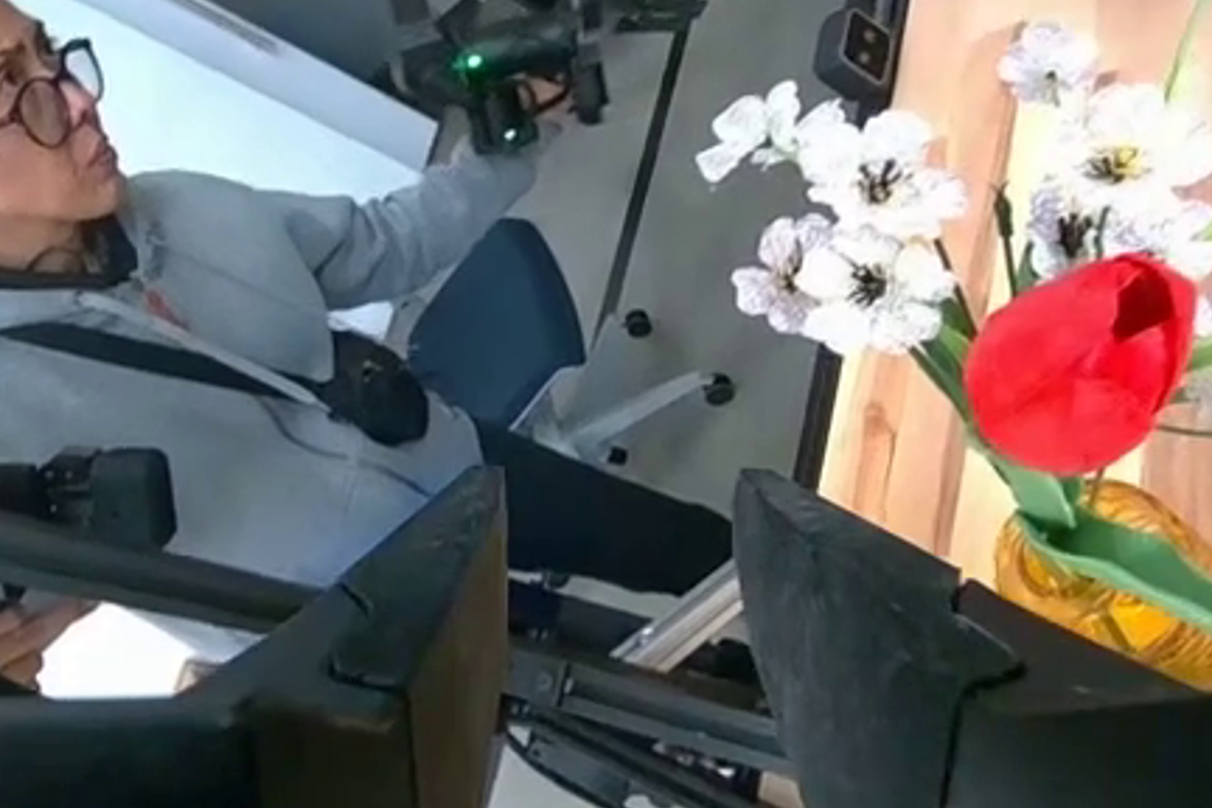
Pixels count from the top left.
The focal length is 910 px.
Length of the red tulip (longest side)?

About 4.0 centimeters.

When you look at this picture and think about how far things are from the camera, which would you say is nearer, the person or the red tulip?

The red tulip.

